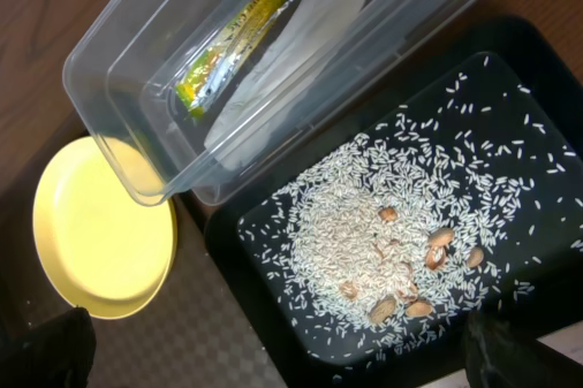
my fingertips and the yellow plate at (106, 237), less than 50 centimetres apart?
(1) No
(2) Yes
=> (2) Yes
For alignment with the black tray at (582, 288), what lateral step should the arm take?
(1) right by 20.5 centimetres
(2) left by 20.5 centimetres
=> (1) right by 20.5 centimetres
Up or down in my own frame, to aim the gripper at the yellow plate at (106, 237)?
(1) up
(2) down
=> (2) down
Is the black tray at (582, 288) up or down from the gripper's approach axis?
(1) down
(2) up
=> (1) down
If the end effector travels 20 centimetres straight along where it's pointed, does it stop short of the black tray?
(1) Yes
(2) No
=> (2) No
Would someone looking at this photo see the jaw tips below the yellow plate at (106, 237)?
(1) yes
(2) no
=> (1) yes
